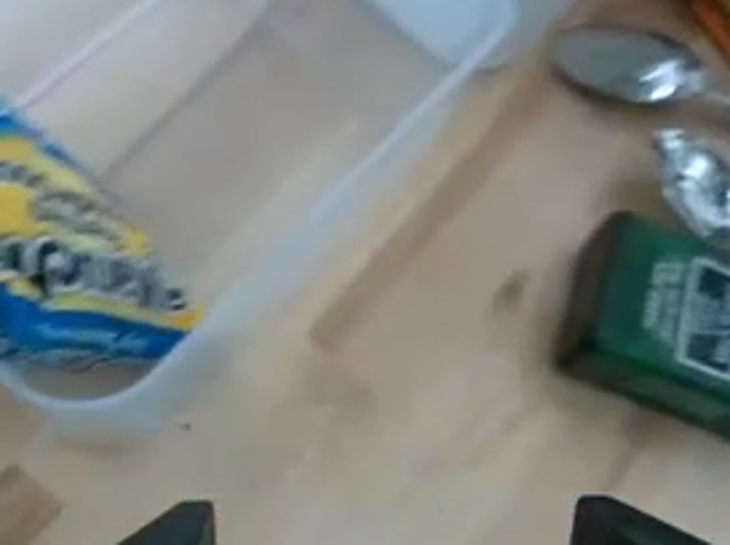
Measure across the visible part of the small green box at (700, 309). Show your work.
Actual size: about 6.1 cm
Edge pixels: (660, 409), (724, 253)
Apparent size = sqrt((724 - 660)^2 + (409 - 253)^2) = 169 px
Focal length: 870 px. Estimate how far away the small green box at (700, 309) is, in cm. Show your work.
Depth = focal length * actual size / apparent size = 870 * 6.1 / 169 = 31.4 cm
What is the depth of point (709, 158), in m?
0.341
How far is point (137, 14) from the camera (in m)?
0.340
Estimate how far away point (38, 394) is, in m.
0.225
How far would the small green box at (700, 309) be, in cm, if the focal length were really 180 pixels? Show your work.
Depth = focal length * actual size / apparent size = 180 * 6.1 / 169 = 6.5 cm
